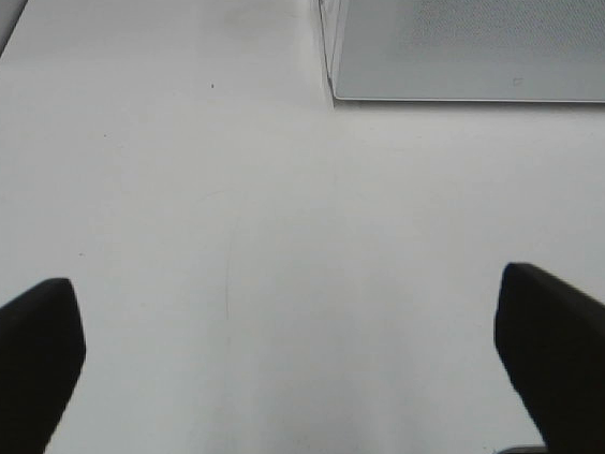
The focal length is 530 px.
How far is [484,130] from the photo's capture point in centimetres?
53.6

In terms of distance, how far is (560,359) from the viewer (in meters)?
0.101

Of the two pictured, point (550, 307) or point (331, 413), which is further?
point (331, 413)

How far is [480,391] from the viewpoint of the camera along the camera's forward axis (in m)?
0.374

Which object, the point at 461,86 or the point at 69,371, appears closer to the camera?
the point at 69,371

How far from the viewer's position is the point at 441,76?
20.26 inches

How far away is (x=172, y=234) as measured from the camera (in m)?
0.437

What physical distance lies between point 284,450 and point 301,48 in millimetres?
433

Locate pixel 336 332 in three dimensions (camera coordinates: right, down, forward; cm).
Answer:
(2.5, 7.7, 39.3)

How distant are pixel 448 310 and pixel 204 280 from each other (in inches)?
7.46

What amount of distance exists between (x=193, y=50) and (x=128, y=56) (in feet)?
0.233

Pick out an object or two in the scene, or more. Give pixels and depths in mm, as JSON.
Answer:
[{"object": "white table", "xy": [219, 170], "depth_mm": 483}]

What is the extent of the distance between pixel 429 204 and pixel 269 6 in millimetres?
345

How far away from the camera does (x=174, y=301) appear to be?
400mm

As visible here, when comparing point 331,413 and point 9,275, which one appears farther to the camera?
point 9,275

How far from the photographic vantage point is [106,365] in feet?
1.206

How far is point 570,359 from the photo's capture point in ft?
0.322

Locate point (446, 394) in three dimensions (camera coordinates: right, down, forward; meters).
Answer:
(0.099, 0.114, 0.371)
